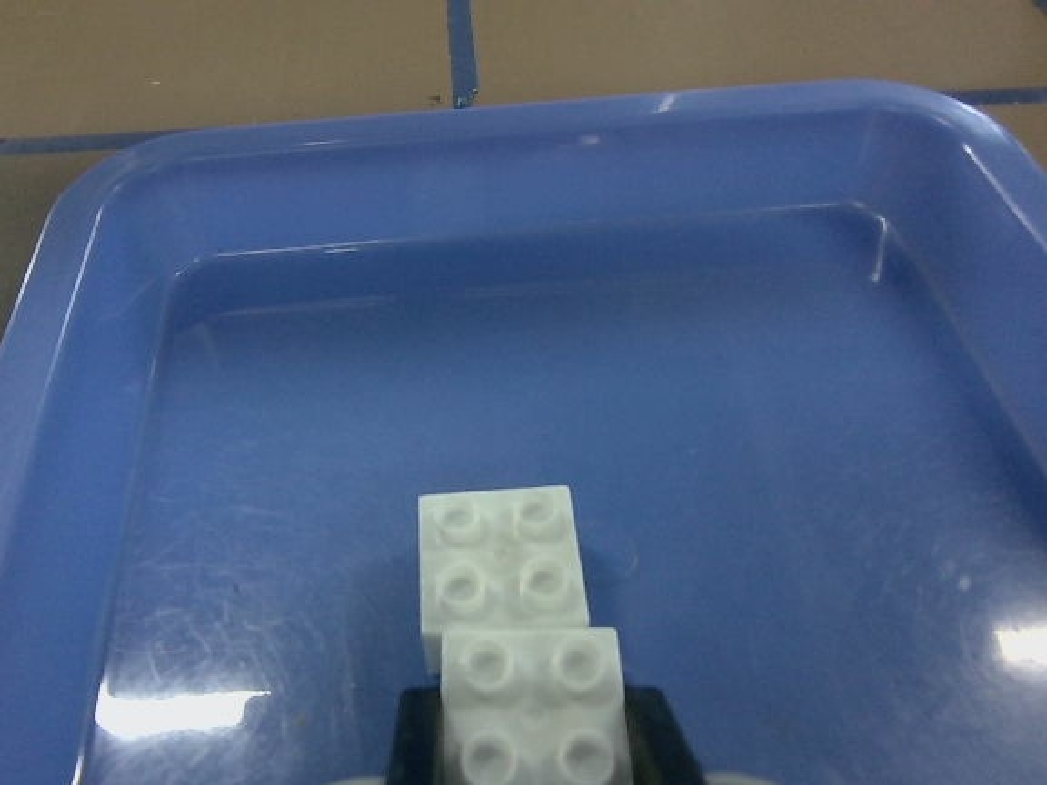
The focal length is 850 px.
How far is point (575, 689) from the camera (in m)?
0.147
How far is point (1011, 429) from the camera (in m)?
0.207
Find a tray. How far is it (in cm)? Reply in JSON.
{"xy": [746, 317], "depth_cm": 23.5}
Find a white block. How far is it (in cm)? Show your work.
Pixel: (535, 758)
Edge pixels: (442, 733), (626, 733)
Size in the image = 626 - 442 = 184 px
Actual size: about 3.1 cm
Distance from the camera = focal length * actual size / size in the image = 850 * 3.1 / 184 = 14.3 cm
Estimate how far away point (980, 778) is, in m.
0.158
